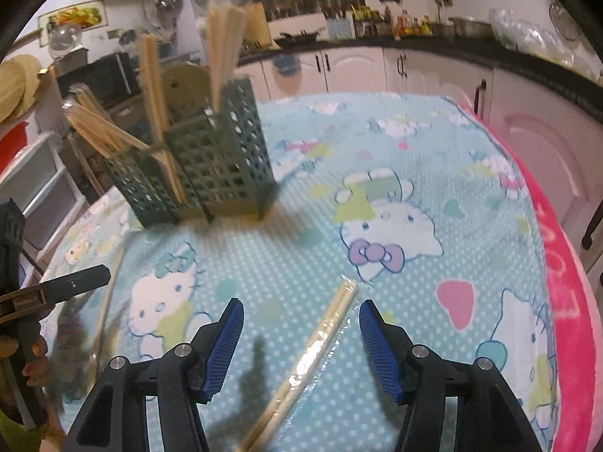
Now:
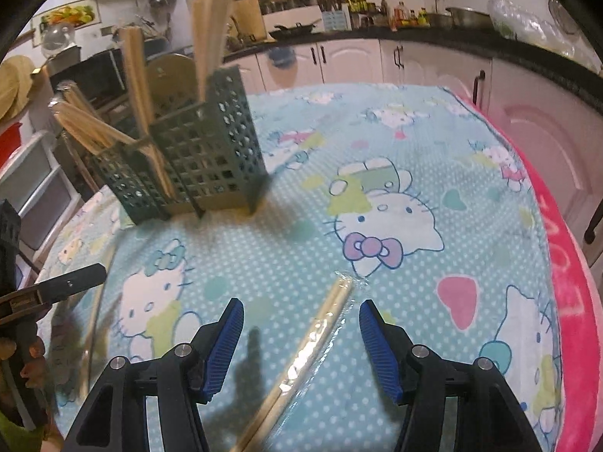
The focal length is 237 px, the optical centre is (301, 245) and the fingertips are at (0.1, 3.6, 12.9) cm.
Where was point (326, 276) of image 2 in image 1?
[332, 279]
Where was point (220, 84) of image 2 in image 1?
[233, 95]
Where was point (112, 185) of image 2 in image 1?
[122, 189]
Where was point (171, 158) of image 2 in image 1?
[183, 164]
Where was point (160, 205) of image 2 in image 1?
[171, 209]
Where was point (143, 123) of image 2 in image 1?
[157, 129]
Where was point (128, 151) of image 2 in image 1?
[141, 156]
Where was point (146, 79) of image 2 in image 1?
[161, 88]
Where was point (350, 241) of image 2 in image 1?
[355, 247]
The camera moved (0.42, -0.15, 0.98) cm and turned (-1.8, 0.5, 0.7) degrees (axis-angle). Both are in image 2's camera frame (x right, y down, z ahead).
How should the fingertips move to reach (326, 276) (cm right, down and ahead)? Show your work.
Match in image 1: (332, 279)
Lens distortion: small
Without the rotation = (332, 279) rotated by (1.8, -0.5, -0.7) degrees = (330, 271)
Parallax in y = 271 - 276 = -5 px, too small to triangulate
Depth by eye ≈ 14.7 cm
Right of the camera = (x - centre x) × depth / focal length = (326 - 301) × 14.7 / 237 = 1.6 cm
Down from the camera = (y - centre y) × depth / focal length = (276 - 245) × 14.7 / 237 = 1.9 cm
From the fingertips = (right, down, depth) - fingertips = (1.6, 1.9, 14.7) - (0.1, 3.6, 12.9) = (1.5, -1.7, 1.8) cm
If I closed now, would that point be between the fingertips? no
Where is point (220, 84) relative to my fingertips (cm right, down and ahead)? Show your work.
Match in image 1: (233, 95)
Lens distortion: too large to triangulate
Depth by eye ≈ 14.1 cm
Right of the camera ≈ -6.1 cm
Down from the camera ≈ -12.2 cm
From the fingertips = (right, down, depth) - fingertips = (-6.1, -12.2, 14.1) - (0.1, 3.6, 12.9) = (-6.2, -15.8, 1.2) cm
If I closed now, would that point be between the fingertips? no
